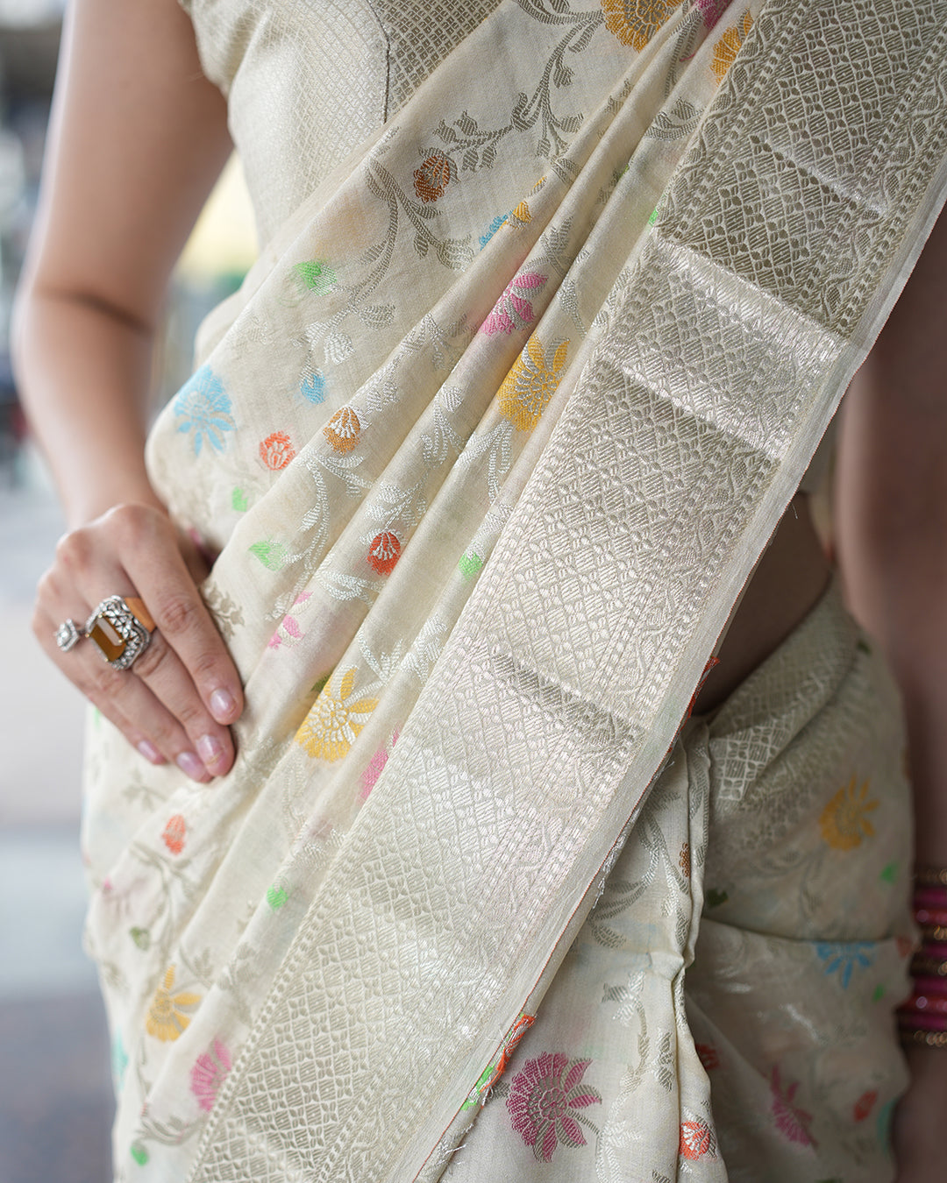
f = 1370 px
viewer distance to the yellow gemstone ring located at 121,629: 63.5 centimetres
